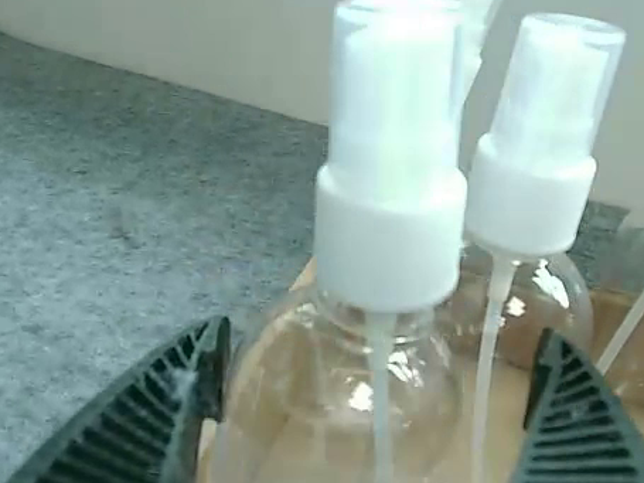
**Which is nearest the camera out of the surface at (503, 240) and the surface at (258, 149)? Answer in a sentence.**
Looking at the surface at (503, 240) and the surface at (258, 149), what sits nearer the lens is the surface at (503, 240).

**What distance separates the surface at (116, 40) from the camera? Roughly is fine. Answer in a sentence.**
The image puts the surface at (116, 40) at a depth of 51 centimetres.

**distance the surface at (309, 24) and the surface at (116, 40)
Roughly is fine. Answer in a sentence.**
The segment joining the surface at (309, 24) and the surface at (116, 40) has a length of 18 centimetres.

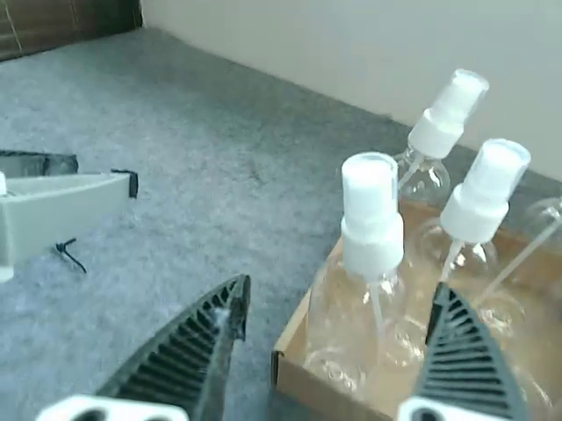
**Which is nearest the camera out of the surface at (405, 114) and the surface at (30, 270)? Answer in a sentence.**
Looking at the surface at (405, 114) and the surface at (30, 270), what sits nearer the lens is the surface at (30, 270).

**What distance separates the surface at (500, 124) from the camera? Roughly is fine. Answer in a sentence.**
The image puts the surface at (500, 124) at a depth of 39 centimetres.

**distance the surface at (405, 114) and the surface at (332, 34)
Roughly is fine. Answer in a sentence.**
The segment joining the surface at (405, 114) and the surface at (332, 34) has a length of 12 centimetres.

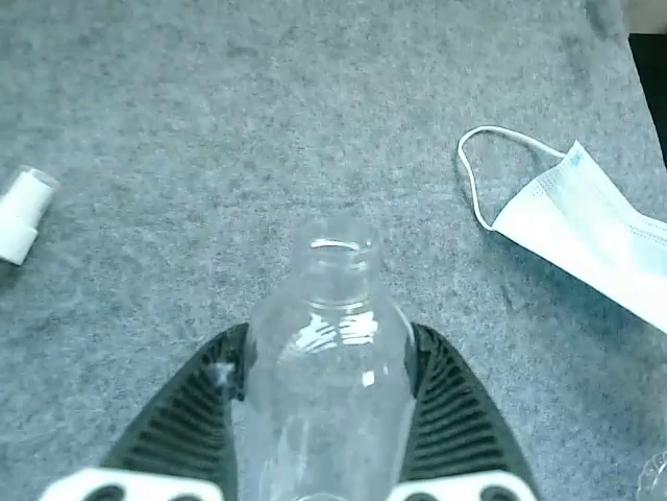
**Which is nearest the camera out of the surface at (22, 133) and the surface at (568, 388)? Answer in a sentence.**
Looking at the surface at (22, 133) and the surface at (568, 388), what sits nearer the lens is the surface at (22, 133).

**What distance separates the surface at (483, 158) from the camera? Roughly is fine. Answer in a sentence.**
The image puts the surface at (483, 158) at a depth of 31 centimetres.

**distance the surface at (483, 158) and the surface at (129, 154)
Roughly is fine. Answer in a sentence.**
The segment joining the surface at (483, 158) and the surface at (129, 154) has a length of 21 centimetres.

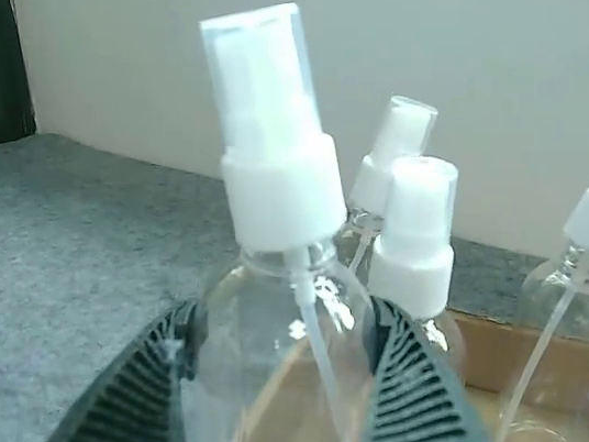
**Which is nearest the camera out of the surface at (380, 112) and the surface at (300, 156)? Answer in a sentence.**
Looking at the surface at (380, 112) and the surface at (300, 156), what sits nearer the lens is the surface at (300, 156).

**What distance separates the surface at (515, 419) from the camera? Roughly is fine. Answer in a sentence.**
The image puts the surface at (515, 419) at a depth of 23 centimetres.

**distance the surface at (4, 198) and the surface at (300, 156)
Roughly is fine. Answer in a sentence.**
The segment joining the surface at (4, 198) and the surface at (300, 156) has a length of 46 centimetres.

